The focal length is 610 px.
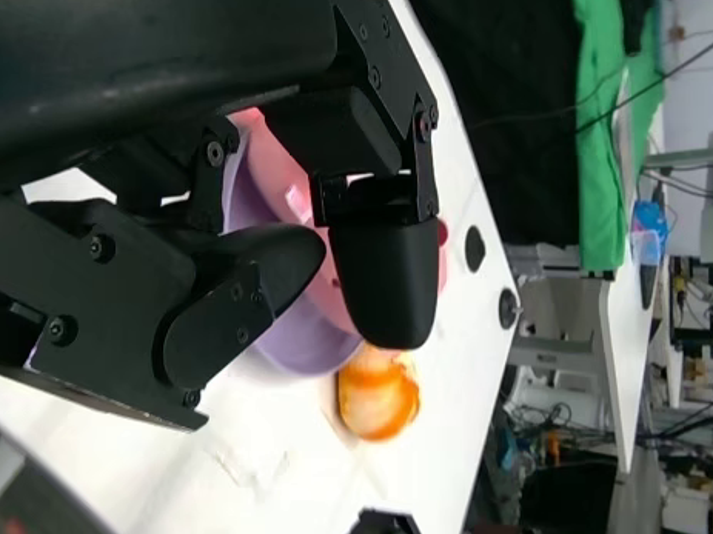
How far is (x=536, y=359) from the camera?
4.884 ft

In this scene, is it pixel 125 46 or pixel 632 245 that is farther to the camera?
pixel 632 245

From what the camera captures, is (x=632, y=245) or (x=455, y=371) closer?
(x=455, y=371)

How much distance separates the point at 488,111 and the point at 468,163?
27.6cm

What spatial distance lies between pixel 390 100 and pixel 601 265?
104.8 cm

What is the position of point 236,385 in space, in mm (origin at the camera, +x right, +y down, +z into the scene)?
(-79, 77, 403)

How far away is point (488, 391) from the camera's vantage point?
2.640 ft

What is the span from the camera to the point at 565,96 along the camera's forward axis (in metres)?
0.91

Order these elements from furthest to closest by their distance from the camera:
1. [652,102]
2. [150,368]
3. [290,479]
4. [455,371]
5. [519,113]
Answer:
[652,102], [519,113], [455,371], [290,479], [150,368]

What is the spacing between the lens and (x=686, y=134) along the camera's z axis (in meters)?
2.05

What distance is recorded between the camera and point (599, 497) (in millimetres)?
2547

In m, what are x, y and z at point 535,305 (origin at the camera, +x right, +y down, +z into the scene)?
(0.774, 0.164, 2.676)

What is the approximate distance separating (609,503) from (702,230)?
5.144 feet

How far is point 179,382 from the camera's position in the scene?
98 mm

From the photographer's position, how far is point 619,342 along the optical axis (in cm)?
131.8

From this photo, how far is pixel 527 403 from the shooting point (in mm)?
2673

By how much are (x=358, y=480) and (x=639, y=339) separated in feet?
4.03

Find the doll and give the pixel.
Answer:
[285,176]
